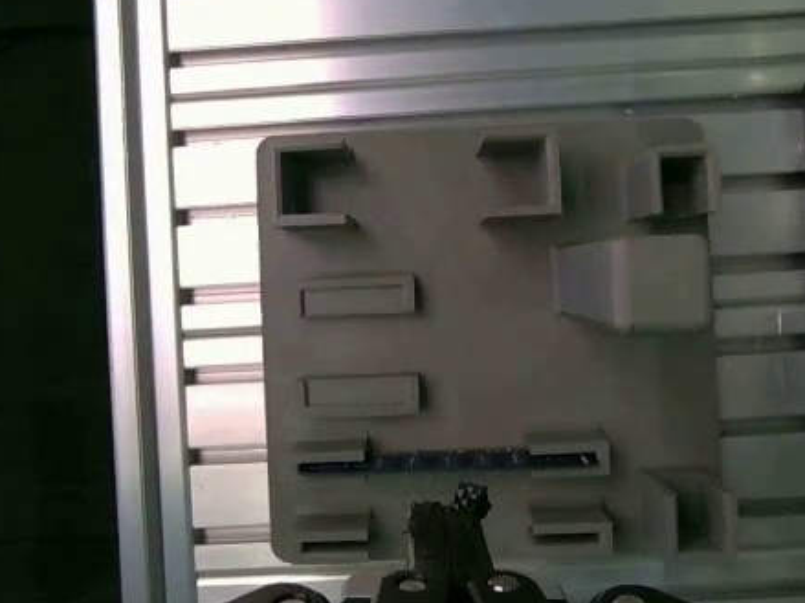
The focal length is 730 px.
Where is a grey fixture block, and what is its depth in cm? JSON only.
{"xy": [633, 285], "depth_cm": 21.2}
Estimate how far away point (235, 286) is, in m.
0.36
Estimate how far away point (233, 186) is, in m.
0.36
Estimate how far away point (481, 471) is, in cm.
34.2
